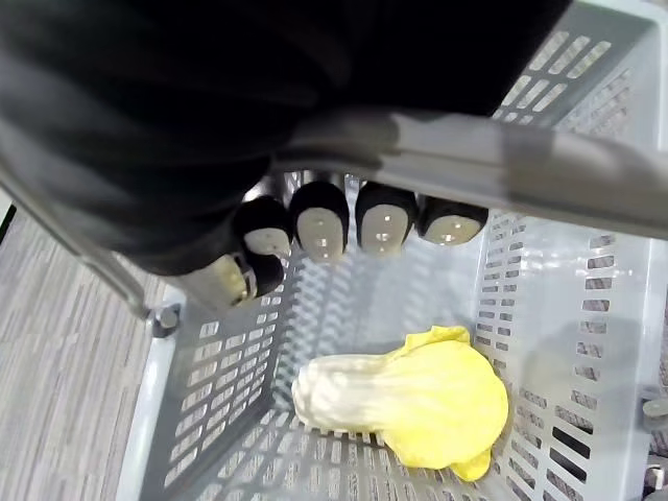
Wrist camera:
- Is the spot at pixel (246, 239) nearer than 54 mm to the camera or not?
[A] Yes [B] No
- B
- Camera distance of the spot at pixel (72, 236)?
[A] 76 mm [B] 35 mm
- A
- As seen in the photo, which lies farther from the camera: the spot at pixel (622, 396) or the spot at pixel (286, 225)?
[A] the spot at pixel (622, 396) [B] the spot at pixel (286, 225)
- A
